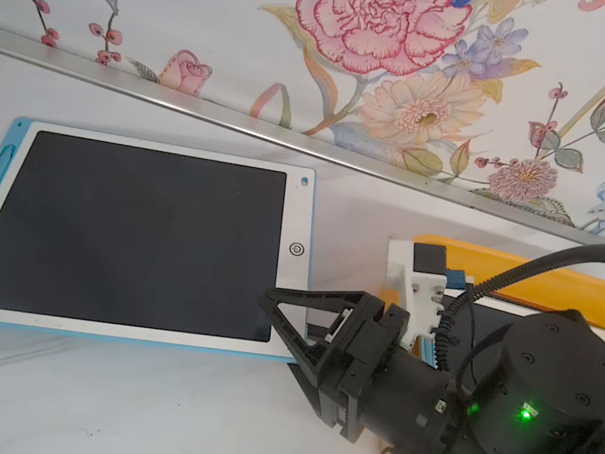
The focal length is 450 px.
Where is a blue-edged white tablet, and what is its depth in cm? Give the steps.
Location: (121, 237)
Endpoints: (109, 336), (132, 138)
Span in the image = √((132 - 109)² + (336 - 138)²) = 199 px
True span ≈ 19.0 cm
Depth = focal length × true span / span in the image = 450 × 19.0 / 199 = 43.0 cm
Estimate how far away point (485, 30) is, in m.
0.44
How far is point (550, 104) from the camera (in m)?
0.51
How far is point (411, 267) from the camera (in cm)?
33.7
